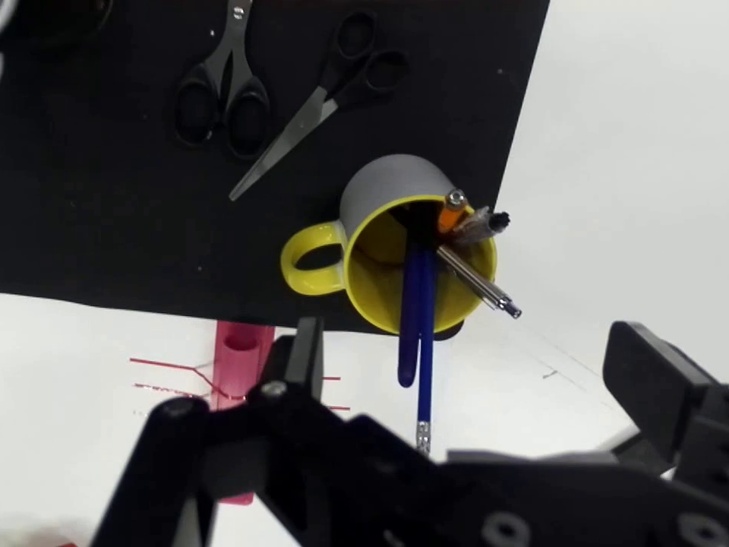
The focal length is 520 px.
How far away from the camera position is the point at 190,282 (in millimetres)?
376

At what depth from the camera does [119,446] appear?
443 mm

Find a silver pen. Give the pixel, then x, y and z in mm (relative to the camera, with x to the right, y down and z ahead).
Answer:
(478, 282), at (60, 5, 275)

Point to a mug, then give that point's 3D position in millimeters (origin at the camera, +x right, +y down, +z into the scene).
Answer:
[395, 183], at (17, -50, 289)

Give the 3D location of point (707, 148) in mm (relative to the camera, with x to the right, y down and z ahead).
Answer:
(232, -85, 353)

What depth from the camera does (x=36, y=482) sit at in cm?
45.8

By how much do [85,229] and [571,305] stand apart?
14.11 inches

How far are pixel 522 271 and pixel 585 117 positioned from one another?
0.114 m

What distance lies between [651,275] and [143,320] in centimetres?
38.5

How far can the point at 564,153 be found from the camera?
1.151 feet

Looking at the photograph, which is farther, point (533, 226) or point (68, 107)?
point (533, 226)

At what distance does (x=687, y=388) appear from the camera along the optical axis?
0.392ft

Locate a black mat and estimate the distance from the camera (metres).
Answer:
(72, 228), 0.356 metres

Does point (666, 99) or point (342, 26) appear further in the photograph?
point (666, 99)

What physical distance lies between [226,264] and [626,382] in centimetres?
28.4

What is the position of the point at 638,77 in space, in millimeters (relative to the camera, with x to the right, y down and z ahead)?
(174, -125, 332)

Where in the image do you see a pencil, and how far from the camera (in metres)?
(426, 356), 0.275 metres

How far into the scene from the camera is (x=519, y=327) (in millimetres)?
408

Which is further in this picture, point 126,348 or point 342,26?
point 126,348

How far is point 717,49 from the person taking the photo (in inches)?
12.86

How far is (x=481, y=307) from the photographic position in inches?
15.70
